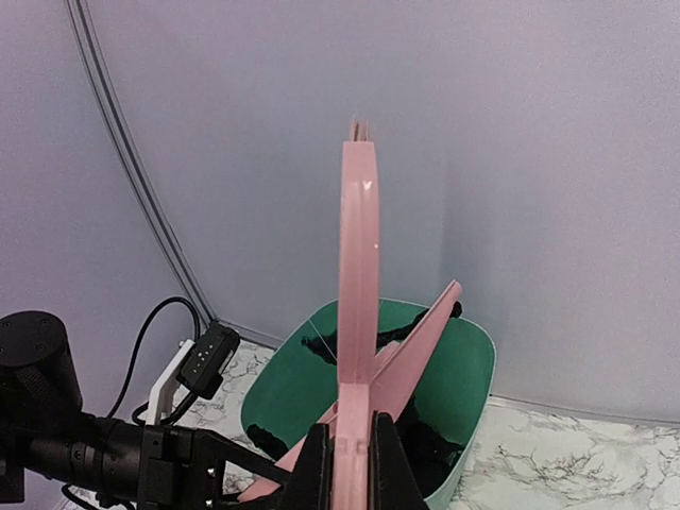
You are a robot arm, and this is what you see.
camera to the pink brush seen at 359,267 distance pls 8.4 centimeters
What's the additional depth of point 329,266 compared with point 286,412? 17.3 centimeters
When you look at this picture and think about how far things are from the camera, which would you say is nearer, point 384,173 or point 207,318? Point 384,173
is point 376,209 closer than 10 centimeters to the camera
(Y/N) Y
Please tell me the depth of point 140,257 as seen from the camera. 69.7 centimeters
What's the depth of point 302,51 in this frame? 36.6 centimeters
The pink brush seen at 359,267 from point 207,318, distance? 83.7 centimeters
